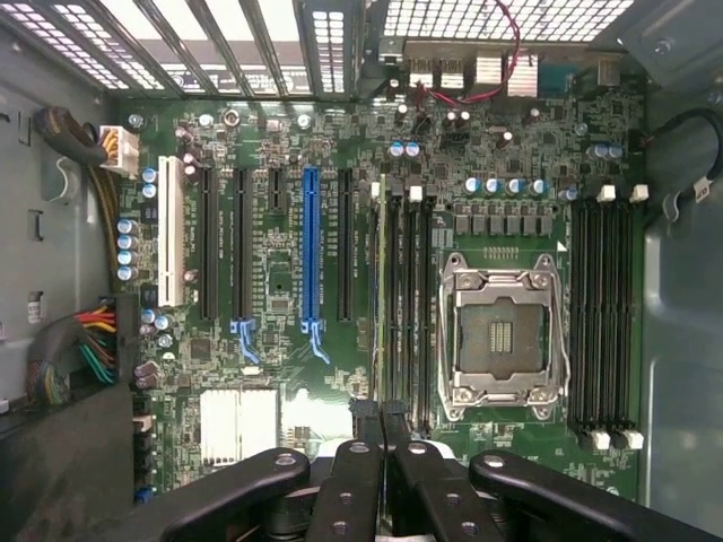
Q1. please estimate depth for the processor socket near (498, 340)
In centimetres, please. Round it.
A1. 27 cm

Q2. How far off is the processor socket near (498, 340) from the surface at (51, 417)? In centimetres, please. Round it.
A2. 23 cm

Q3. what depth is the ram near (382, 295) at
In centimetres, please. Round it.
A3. 26 cm

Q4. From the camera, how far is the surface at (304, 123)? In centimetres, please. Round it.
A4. 27 cm

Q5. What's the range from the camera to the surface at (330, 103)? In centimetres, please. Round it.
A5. 27 cm

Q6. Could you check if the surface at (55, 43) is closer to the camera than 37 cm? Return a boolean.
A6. true

